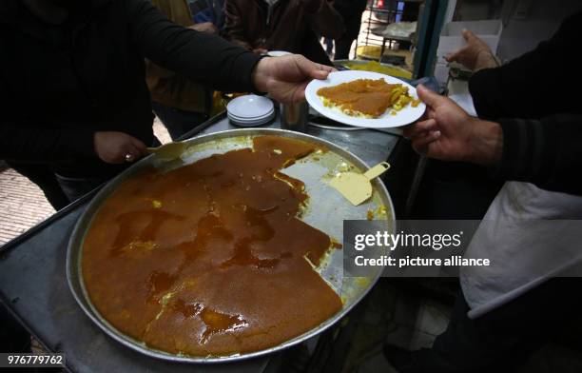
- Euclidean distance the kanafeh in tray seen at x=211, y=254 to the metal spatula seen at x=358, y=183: 36 centimetres
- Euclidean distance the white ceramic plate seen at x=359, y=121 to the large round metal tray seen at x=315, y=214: 22 centimetres
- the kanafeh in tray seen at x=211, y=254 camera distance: 73 centimetres
